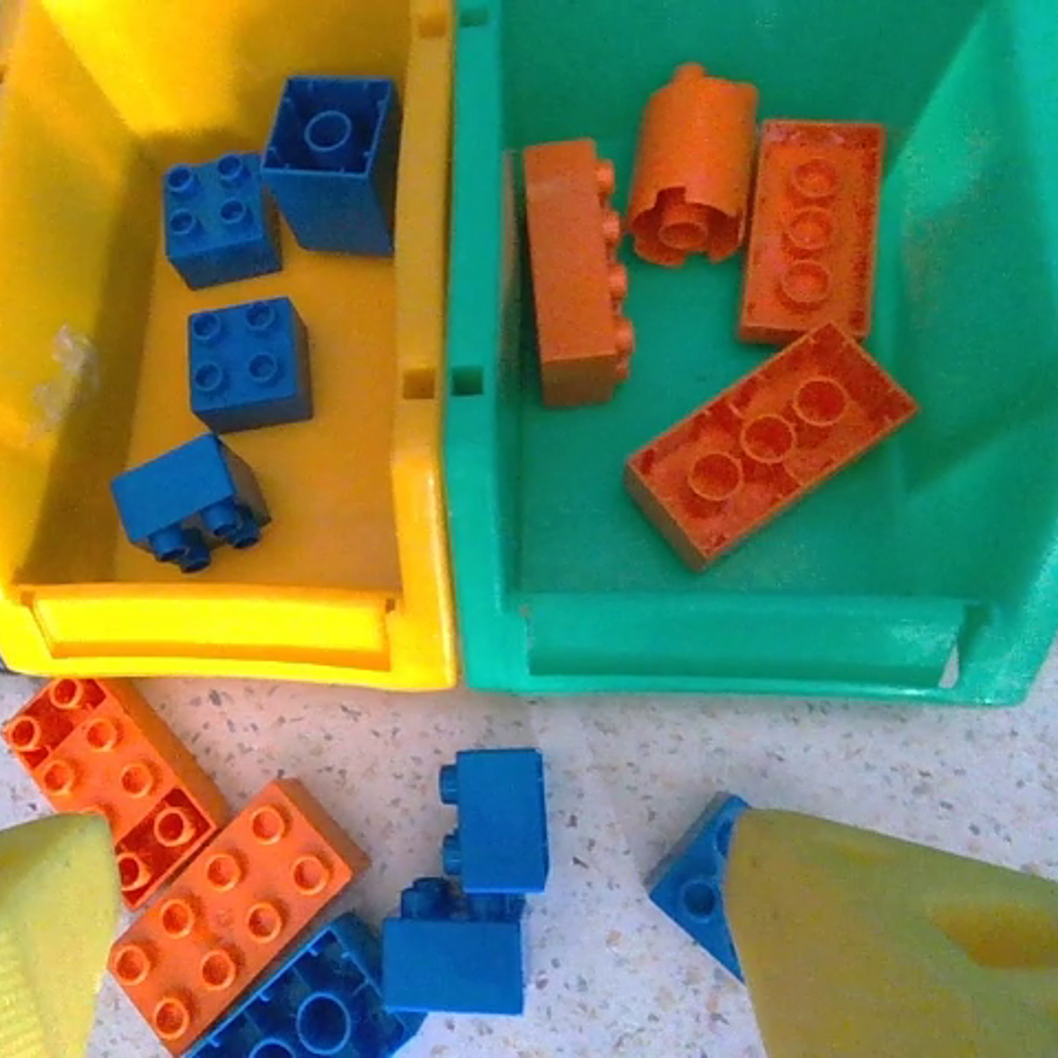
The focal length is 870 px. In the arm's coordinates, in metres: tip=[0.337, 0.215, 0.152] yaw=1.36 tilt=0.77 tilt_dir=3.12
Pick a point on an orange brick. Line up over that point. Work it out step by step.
Orange brick: pixel (283, 858)
Where the gripper would land: (507, 825)
Offset right in the image ≈ -0.058 m
Offset up in the image ≈ -0.008 m
Image right, in the arm's axes = (cos(yaw), sin(yaw)) = (cos(1.36), sin(1.36)) = (0.209, 0.978)
Image up, in the arm's axes = (-sin(yaw), cos(yaw)) = (-0.978, 0.209)
Move = offset right · image right + offset up · image up = -0.058 · (0.209, 0.978) + (-0.008) · (-0.978, 0.209) = (-0.004, -0.058) m
Goal = tip + move = (0.337, 0.215) + (-0.004, -0.058) = (0.333, 0.157) m
Distance to move = √((-0.004)² + (-0.058)²) = 0.058 m
Lined up before the move (within 0.02 m)? 0.058 ≥ 0.02, so no
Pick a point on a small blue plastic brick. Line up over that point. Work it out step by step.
Small blue plastic brick: pixel (331, 148)
Where the gripper would land: (507, 825)
Offset right in the image ≈ -0.037 m
Offset up in the image ≈ 0.173 m
Image right, in the arm's axes = (cos(yaw), sin(yaw)) = (cos(1.36), sin(1.36)) = (0.209, 0.978)
Image up, in the arm's axes = (-sin(yaw), cos(yaw)) = (-0.978, 0.209)
Move = offset right · image right + offset up · image up = -0.037 · (0.209, 0.978) + 0.173 · (-0.978, 0.209) = (-0.177, 0.000) m
Goal = tip + move = (0.337, 0.215) + (-0.177, 0.000) = (0.160, 0.215) m
Distance to move = √((-0.177)² + 0.000²) = 0.177 m
Lined up before the move (within 0.02 m)? 0.177 ≥ 0.02, so no
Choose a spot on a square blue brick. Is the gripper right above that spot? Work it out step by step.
Square blue brick: pixel (250, 353)
Where the gripper would land: (507, 825)
Offset right in the image ≈ -0.067 m
Offset up in the image ≈ 0.129 m
Image right, in the arm's axes = (cos(yaw), sin(yaw)) = (cos(1.36), sin(1.36)) = (0.209, 0.978)
Image up, in the arm's axes = (-sin(yaw), cos(yaw)) = (-0.978, 0.209)
Move = offset right · image right + offset up · image up = -0.067 · (0.209, 0.978) + 0.129 · (-0.978, 0.209) = (-0.140, -0.039) m
Goal = tip + move = (0.337, 0.215) + (-0.140, -0.039) = (0.197, 0.176) m
Distance to move = √((-0.140)² + (-0.039)²) = 0.145 m
Lined up (within 0.02 m)? 0.145 ≥ 0.02, so no
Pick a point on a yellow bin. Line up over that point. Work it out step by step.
Yellow bin: pixel (102, 93)
Where the gripper would land: (507, 825)
Offset right in the image ≈ -0.106 m
Offset up in the image ≈ 0.204 m
Image right, in the arm's axes = (cos(yaw), sin(yaw)) = (cos(1.36), sin(1.36)) = (0.209, 0.978)
Image up, in the arm's axes = (-sin(yaw), cos(yaw)) = (-0.978, 0.209)
Move = offset right · image right + offset up · image up = -0.106 · (0.209, 0.978) + 0.204 · (-0.978, 0.209) = (-0.222, -0.061) m
Goal = tip + move = (0.337, 0.215) + (-0.222, -0.061) = (0.115, 0.154) m
Distance to move = √((-0.222)² + (-0.061)²) = 0.230 m
Lined up before the move (within 0.02 m)? 0.230 ≥ 0.02, so no
